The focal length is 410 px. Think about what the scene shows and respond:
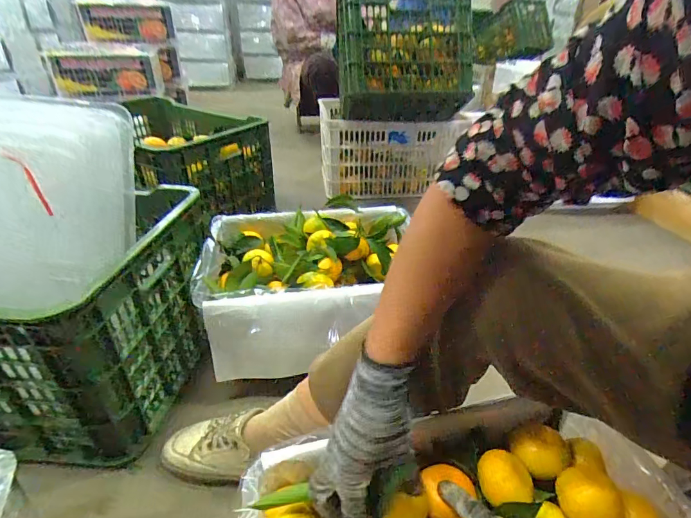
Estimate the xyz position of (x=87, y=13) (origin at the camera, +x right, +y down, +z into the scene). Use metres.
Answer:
(-0.992, -0.952, 1.663)

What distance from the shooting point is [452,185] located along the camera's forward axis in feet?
1.043

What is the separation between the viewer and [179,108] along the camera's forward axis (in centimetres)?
130.4

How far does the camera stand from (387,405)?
1.119 feet

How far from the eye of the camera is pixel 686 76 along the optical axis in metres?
0.184

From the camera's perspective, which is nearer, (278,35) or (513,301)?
(513,301)

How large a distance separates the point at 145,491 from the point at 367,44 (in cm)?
102.2

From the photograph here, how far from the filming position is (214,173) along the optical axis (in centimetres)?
103.9

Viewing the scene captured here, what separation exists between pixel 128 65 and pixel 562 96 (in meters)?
1.785

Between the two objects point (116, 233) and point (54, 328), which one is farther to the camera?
point (116, 233)

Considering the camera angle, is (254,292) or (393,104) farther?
(393,104)

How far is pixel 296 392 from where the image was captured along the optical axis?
535 millimetres

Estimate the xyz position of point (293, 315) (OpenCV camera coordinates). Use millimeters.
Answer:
(-79, 88, 639)

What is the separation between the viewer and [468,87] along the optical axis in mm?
1048

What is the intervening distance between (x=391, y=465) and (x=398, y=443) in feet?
0.079

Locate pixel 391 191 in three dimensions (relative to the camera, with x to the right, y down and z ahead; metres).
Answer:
(0.158, -0.223, 1.345)

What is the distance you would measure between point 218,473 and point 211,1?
240.9cm

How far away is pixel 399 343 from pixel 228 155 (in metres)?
0.853

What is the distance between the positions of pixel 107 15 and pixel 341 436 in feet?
6.547

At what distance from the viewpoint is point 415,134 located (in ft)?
4.160

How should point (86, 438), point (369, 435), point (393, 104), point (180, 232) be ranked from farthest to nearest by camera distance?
point (393, 104)
point (180, 232)
point (86, 438)
point (369, 435)

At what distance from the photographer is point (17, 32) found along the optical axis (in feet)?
5.772

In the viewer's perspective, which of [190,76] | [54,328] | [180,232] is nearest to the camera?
[54,328]
